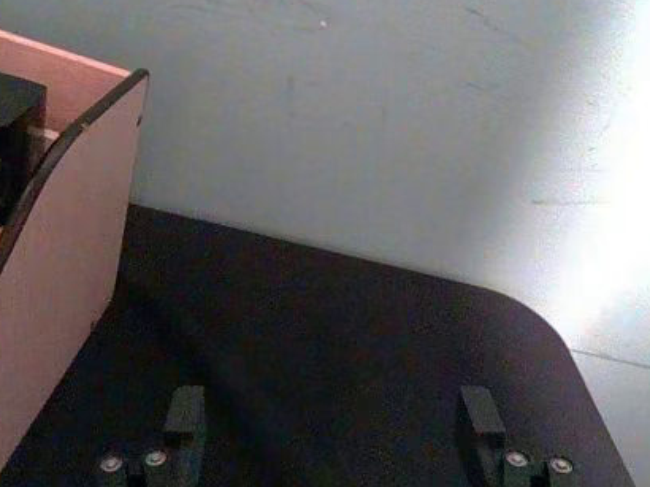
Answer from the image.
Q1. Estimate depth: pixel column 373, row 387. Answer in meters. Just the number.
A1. 0.361

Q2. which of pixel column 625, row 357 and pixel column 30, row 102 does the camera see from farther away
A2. pixel column 625, row 357

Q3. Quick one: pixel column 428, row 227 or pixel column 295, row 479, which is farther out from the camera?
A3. pixel column 428, row 227

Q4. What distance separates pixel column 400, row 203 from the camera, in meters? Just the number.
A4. 0.441

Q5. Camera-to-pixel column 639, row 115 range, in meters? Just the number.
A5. 0.406

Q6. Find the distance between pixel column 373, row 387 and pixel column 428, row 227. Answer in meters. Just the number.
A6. 0.139

